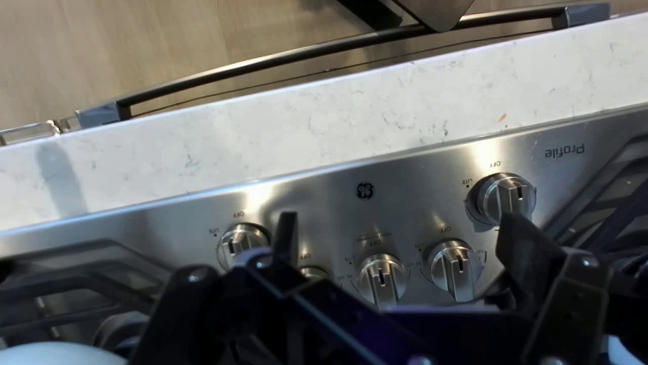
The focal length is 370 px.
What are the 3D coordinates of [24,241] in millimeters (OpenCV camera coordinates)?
(-259, 49, 319)

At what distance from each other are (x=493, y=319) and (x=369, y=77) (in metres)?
0.234

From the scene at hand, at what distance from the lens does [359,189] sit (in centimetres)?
30.8

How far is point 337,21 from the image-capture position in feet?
3.598

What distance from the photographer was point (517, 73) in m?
0.296

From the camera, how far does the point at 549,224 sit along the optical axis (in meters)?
0.326

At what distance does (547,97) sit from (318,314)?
0.299 metres

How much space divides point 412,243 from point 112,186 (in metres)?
0.259

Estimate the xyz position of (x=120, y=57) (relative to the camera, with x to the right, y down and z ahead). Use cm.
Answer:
(-60.9, -37.3, 109.6)

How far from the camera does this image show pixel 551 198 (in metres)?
0.316

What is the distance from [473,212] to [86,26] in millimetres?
1213

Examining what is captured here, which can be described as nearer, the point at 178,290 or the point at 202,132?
the point at 178,290

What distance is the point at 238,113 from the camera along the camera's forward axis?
0.300m

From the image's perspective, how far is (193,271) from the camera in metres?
0.106

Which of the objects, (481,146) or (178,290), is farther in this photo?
(481,146)

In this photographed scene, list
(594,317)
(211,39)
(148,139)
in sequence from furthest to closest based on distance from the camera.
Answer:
(211,39) → (148,139) → (594,317)

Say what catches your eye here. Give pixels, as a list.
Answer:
- oven handle [324,49]

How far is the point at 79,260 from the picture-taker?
1.066 ft
